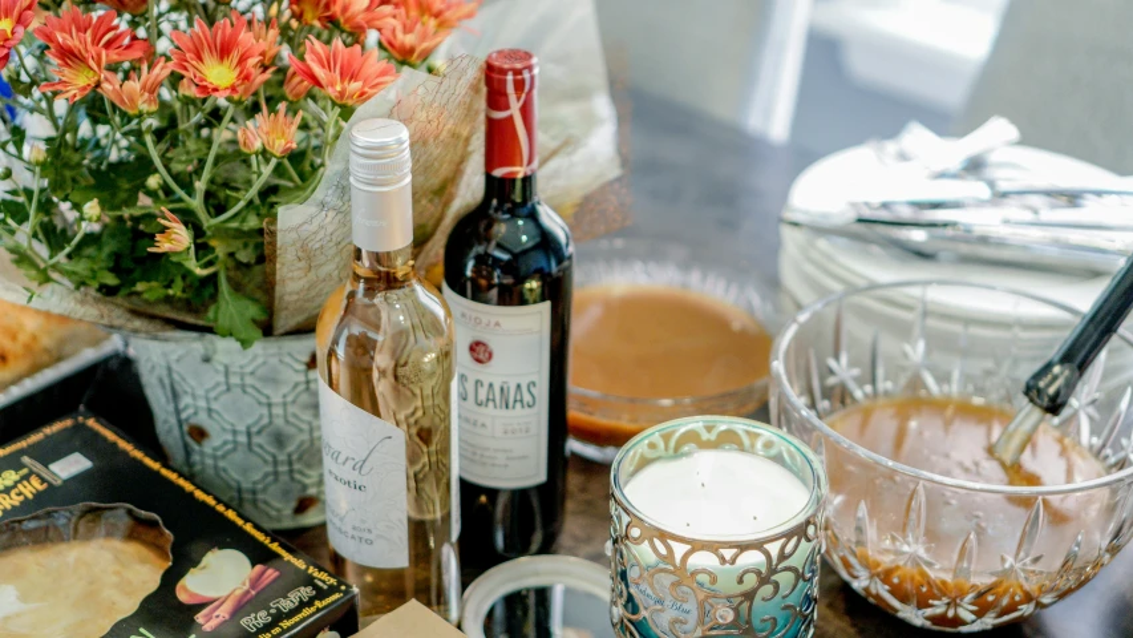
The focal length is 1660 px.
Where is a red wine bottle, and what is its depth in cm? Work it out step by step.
Pixel: (509, 336)
Opposite edges: (509, 49), (509, 556)
Span in pixels = 556 - 49 = 507 px
Real span ≈ 29.0 cm
Distance from the camera = focal length × real span / span in pixels = 1660 × 29.0 / 507 = 95.0 cm
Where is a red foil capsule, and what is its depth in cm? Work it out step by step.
Pixel: (510, 113)
Opposite edges: (510, 177), (512, 49)
Span in pixels = √((512 - 510)² + (177 - 49)²) = 128 px
Real span ≈ 6.9 cm
Distance from the camera = focal length × real span / span in pixels = 1660 × 6.9 / 128 = 89.5 cm
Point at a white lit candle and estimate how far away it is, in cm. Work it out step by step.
Pixel: (716, 493)
Opposite edges: (626, 492), (809, 495)
Span in pixels = √((809 - 626)² + (495 - 492)²) = 183 px
Real span ≈ 9.9 cm
Distance from the camera = focal length × real span / span in pixels = 1660 × 9.9 / 183 = 89.8 cm
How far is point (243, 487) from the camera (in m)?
1.005
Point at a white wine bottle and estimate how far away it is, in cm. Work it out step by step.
Pixel: (388, 399)
Opposite edges: (376, 120), (396, 606)
Span in pixels = √((396 - 376)² + (606 - 120)²) = 486 px
Real span ≈ 26.4 cm
Distance from the camera = focal length × real span / span in pixels = 1660 × 26.4 / 486 = 90.2 cm
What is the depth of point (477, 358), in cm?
95.1
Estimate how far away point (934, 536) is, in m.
0.929
